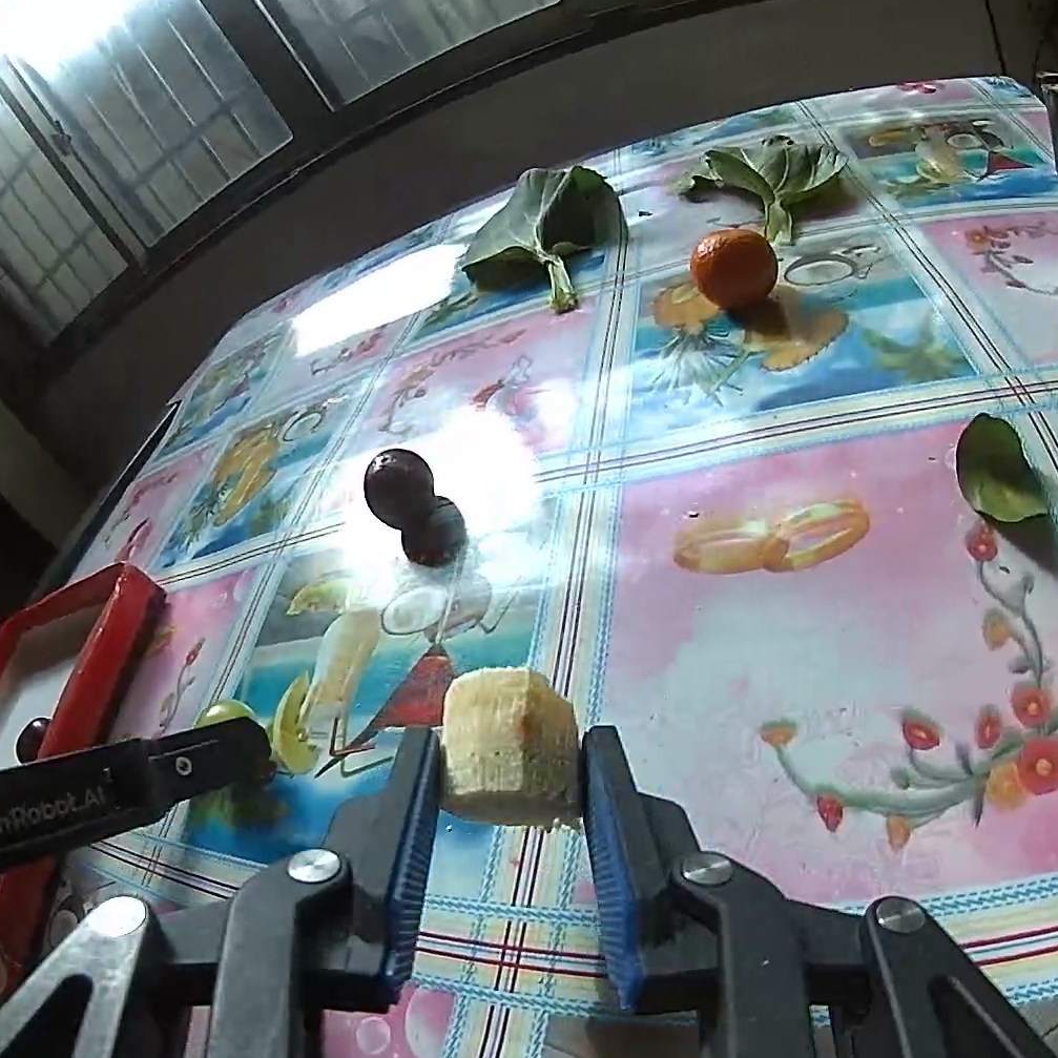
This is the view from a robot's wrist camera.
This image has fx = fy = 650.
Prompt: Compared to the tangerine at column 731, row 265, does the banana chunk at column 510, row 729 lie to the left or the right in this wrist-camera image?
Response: Left.

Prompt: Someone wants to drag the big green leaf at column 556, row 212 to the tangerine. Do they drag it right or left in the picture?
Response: Right.

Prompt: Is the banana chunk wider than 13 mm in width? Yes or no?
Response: Yes.

